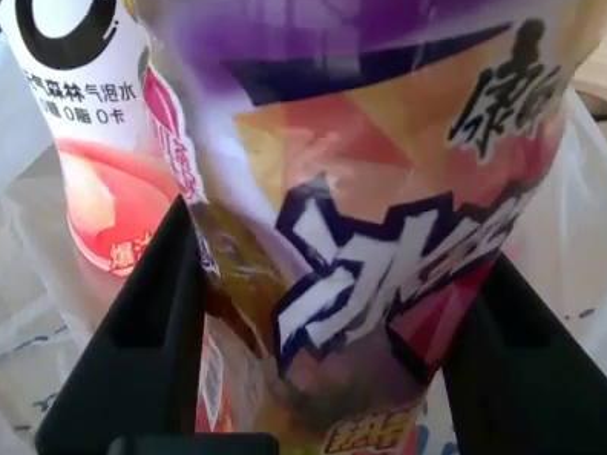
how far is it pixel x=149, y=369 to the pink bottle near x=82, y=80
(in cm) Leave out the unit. 8.0
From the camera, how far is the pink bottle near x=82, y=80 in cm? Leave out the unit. 12.1
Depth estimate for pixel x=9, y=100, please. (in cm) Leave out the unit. 17.9
